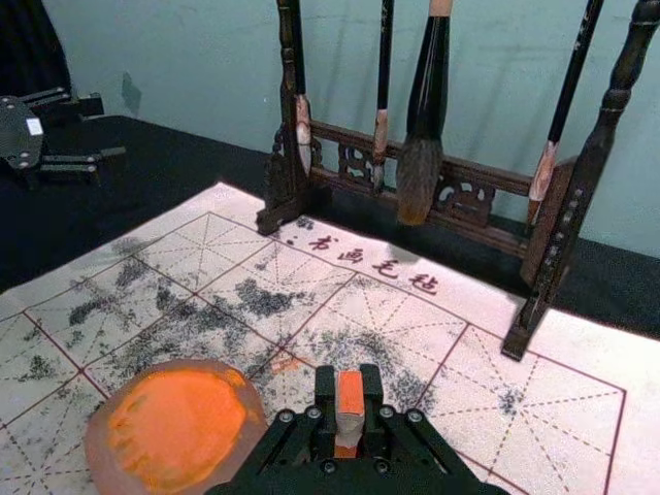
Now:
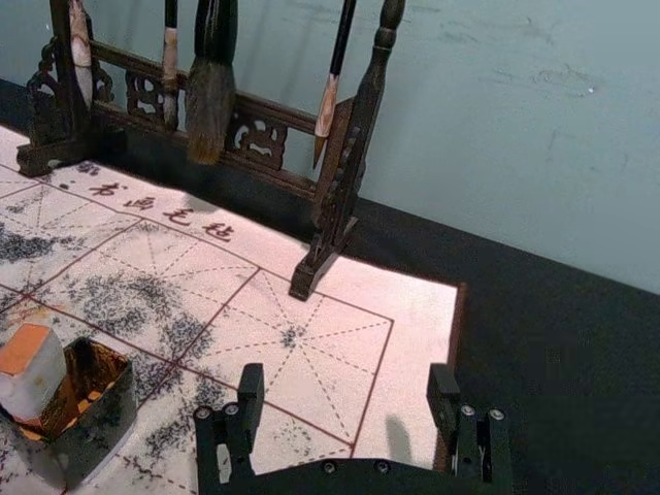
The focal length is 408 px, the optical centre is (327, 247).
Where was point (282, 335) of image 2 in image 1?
[501, 400]
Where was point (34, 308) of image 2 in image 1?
[288, 360]
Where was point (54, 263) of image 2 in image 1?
[295, 317]
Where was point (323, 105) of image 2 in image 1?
[540, 170]
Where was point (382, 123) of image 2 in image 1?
hidden
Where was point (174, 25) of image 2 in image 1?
[385, 106]
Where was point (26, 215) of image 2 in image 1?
[268, 271]
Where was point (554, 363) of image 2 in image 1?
out of view
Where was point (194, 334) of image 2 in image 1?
[418, 394]
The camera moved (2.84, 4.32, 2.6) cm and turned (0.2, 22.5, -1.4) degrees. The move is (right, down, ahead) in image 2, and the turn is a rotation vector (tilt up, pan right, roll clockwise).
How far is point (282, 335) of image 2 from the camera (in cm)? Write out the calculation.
In image 1: (501, 400)
Lens distortion: small
Corrected for the turn = (501, 400) rotated by (-0.2, -22.5, 1.4) degrees = (328, 392)
Shift in y = 392 - 335 = 57 px
Pixels from centre = 392 - 247 = 145 px
Depth = (focal length * move down - pixels from centre * move ahead) / shift = (408 * 4.32 - 145 * 2.6) / 57 = (1762.56 - 377) / 57 = 1385.56 / 57 = 24.3 cm
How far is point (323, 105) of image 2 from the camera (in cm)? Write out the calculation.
In image 1: (540, 170)
Lens distortion: small
Corrected for the turn = (540, 170) rotated by (-0.2, -22.5, 1.4) degrees = (365, 183)
Shift in y = 183 - 105 = 78 px
Pixels from centre = 183 - 247 = -64 px
Depth = (focal length * move down - pixels from centre * move ahead) / shift = (408 * 4.32 - (-64) * 2.6) / 78 = (1762.56 - (-166.4)) / 78 = 1928.96 / 78 = 24.7 cm
